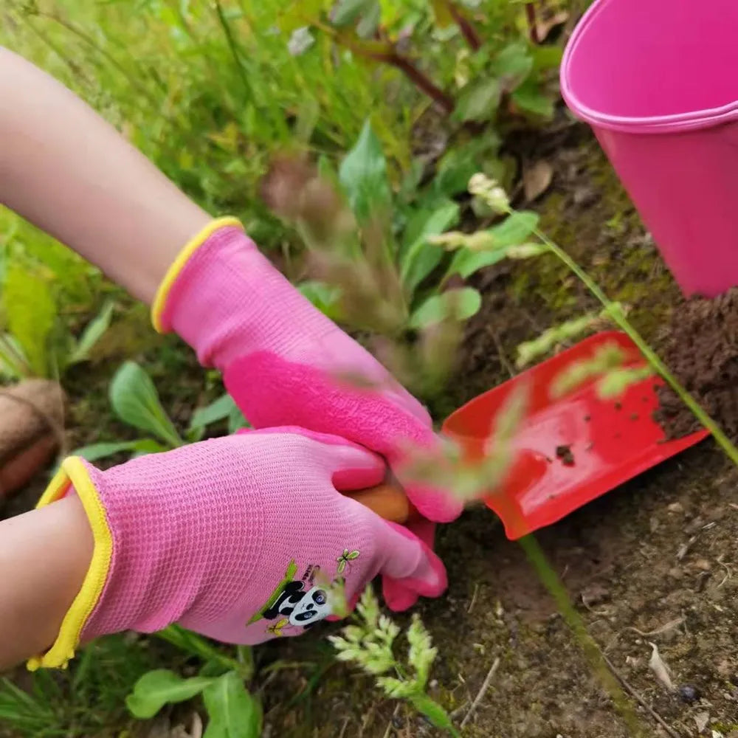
The red garden trowel — depth? A rough figure will do.
~58 centimetres

Using depth, how far is the gardening glove pair at <232, 540> from the broad green leaf at <365, 176>? A rough figure will do.
~22 centimetres

I want the one farther from the camera, the gardening glove pair at <232, 540> or the broad green leaf at <365, 176>.
the broad green leaf

Is the gardening glove pair at <232, 540> small enough across to fit a 5.3 centimetres opening? (Y/N)
N

I need the width of the red garden trowel. A rough figure will do.
~7 centimetres

